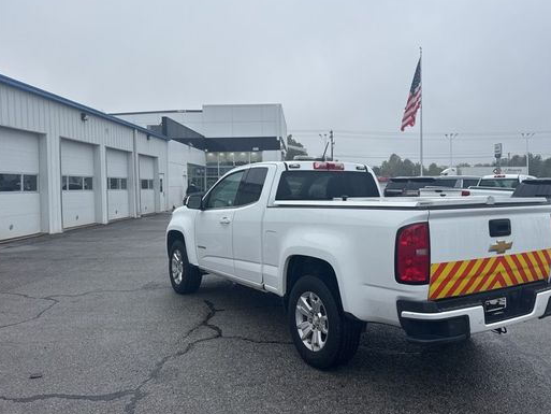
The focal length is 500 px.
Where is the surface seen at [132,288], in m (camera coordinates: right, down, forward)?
(-2.34, 1.34, 8.40)

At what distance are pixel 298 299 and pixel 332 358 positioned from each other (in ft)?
2.16

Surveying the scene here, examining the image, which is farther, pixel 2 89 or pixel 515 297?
pixel 2 89

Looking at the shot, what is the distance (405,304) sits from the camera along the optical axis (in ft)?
12.0

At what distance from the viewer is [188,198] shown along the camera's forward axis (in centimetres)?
727

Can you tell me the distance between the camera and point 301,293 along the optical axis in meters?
4.69

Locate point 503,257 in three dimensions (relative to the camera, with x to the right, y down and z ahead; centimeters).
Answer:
(186, 41, 403)

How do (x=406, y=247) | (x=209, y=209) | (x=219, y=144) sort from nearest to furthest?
1. (x=406, y=247)
2. (x=209, y=209)
3. (x=219, y=144)

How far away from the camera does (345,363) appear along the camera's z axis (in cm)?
447

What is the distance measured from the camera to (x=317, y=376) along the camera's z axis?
4.40m

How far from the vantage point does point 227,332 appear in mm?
5757

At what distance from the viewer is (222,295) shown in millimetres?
7701

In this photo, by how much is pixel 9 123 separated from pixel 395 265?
1544 centimetres

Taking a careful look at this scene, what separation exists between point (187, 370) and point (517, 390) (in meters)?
2.82

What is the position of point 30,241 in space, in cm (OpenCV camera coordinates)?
(-760, 106, 1607)

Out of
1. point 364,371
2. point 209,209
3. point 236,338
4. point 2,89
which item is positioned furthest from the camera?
point 2,89

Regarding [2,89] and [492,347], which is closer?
[492,347]

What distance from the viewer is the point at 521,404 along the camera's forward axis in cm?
375

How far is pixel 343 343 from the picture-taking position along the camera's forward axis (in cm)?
429

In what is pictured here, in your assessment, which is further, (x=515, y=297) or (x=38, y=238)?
(x=38, y=238)

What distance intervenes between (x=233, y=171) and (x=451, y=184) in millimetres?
15173

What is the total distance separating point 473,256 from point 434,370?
128 cm

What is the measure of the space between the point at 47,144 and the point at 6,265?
7601 mm
